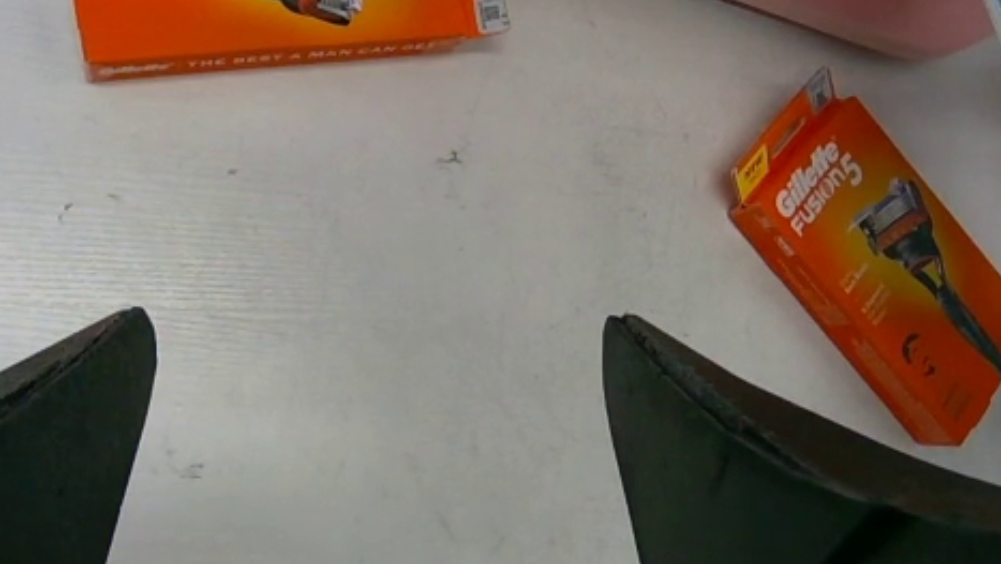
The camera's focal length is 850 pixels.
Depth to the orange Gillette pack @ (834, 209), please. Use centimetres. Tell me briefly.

The distance from the camera to the orange Gillette pack @ (834, 209) is 44.8 centimetres.

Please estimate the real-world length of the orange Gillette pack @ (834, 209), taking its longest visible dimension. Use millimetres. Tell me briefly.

Physically, the orange Gillette pack @ (834, 209) is about 194 millimetres in length.

